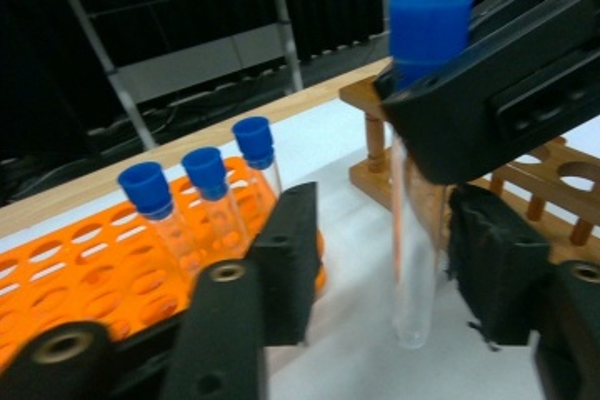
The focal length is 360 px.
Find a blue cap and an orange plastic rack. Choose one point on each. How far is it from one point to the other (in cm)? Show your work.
Blue cap: at (252, 129), depth ≈ 15.4 cm
Orange plastic rack: at (92, 272), depth ≈ 19.8 cm
Gap across the image ≈ 12.3 cm
Depth gap = 19.8 − 15.4 = 4.4 cm
Total distance = √(gap across the image² + depth gap²) = √(12.3² + 4.4²) = 13.1 cm
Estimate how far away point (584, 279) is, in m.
0.07
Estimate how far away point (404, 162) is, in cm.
8.5
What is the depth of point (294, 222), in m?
0.08
